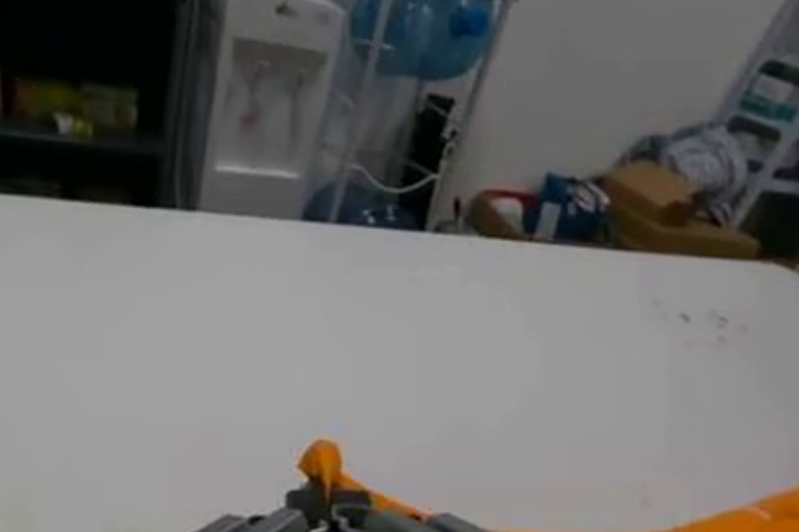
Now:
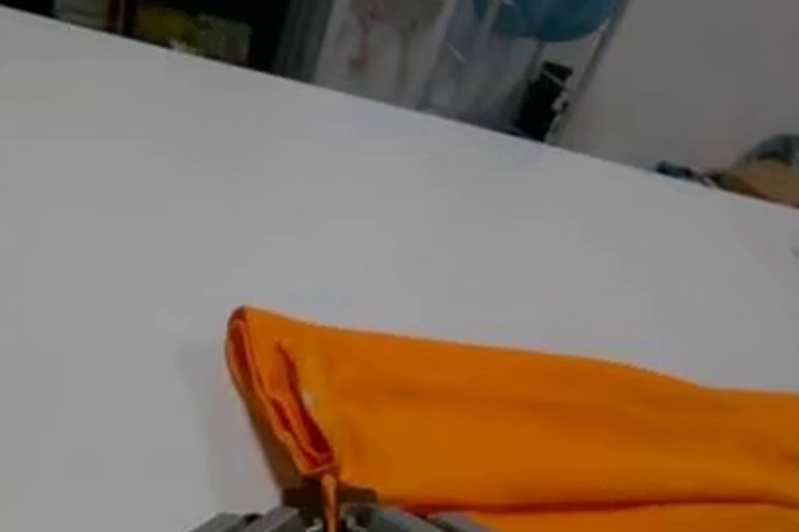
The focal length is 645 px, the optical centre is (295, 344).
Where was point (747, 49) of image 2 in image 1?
[607, 63]
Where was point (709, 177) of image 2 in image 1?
[592, 182]
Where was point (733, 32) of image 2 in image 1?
[593, 49]
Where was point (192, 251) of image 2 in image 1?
[114, 518]
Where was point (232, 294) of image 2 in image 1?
out of view
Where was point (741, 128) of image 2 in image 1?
[613, 133]
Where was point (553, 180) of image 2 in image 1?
[457, 301]
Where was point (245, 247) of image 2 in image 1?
[168, 493]
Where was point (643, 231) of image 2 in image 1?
[548, 346]
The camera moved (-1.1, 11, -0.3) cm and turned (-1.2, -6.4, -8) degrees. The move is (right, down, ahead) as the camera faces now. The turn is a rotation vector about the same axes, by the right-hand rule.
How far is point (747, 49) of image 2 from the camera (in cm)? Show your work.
Same point in image 1: (607, 63)
Lens distortion: small
With the camera's turn undone = (607, 63) rotated by (1.2, 6.4, 8) degrees = (746, 82)
Parallax in y = 82 - 49 = 33 px
Pixels from centre = 82 - 344 = -262 px
Depth = (focal length × move down - pixels from centre × move ahead) / parallax = (645 × 11 - (-262) × (-0.3)) / 33 = (7095 - 78.6) / 33 = 7016.4 / 33 = 212.6 cm
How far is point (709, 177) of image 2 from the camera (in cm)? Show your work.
Same point in image 1: (592, 182)
Lens distortion: small
With the camera's turn undone = (592, 182) rotated by (1.2, 6.4, 8) degrees = (709, 208)
Parallax in y = 208 - 177 = 31 px
Pixels from centre = 208 - 344 = -136 px
Depth = (focal length × move down - pixels from centre × move ahead) / parallax = (645 × 11 - (-136) × (-0.3)) / 31 = (7095 - 40.8) / 31 = 7054.2 / 31 = 227.6 cm
